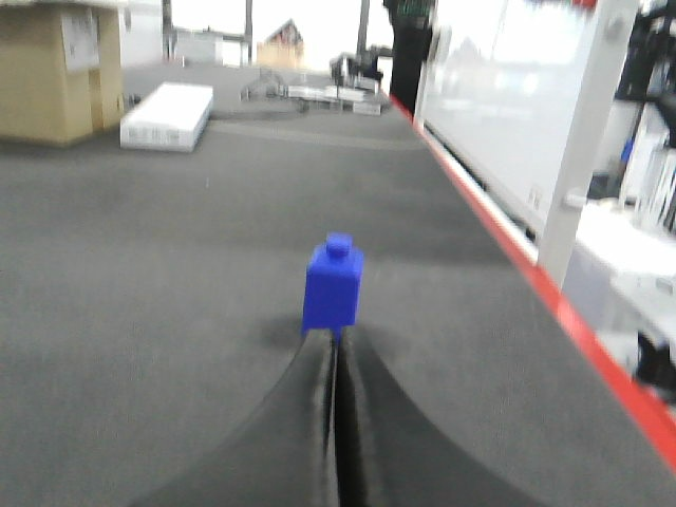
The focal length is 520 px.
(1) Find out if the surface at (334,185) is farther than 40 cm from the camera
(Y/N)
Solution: Y
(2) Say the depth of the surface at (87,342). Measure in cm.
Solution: 43.4
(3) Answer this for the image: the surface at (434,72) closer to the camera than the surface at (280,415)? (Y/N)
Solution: N
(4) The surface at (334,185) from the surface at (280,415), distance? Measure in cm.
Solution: 87.0
